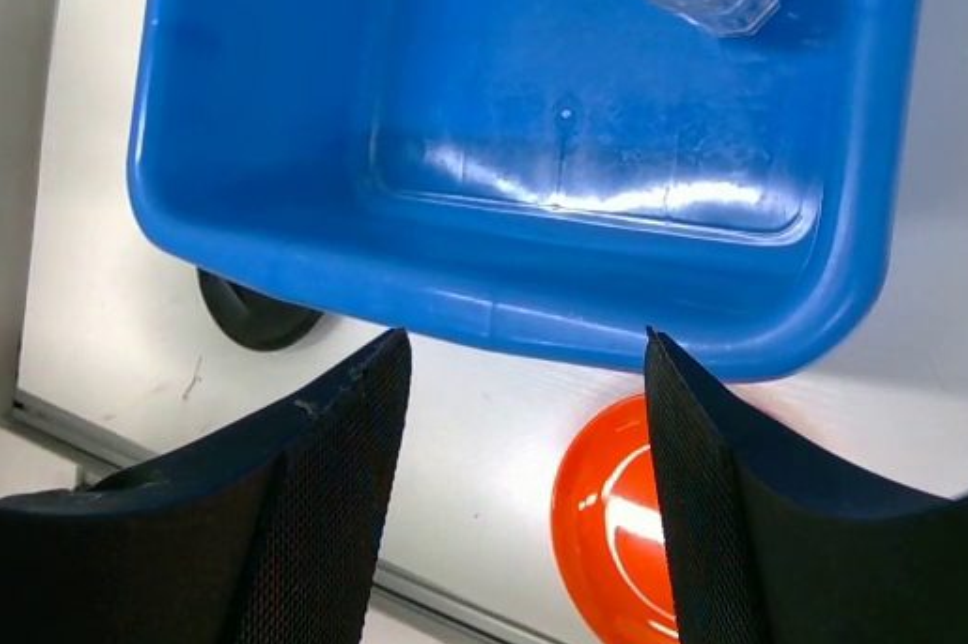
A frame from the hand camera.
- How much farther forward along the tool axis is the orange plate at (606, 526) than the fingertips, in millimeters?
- Around 61 millimeters.
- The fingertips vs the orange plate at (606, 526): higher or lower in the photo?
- Higher.
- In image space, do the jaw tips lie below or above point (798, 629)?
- Above.
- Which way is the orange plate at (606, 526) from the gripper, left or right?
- Right.
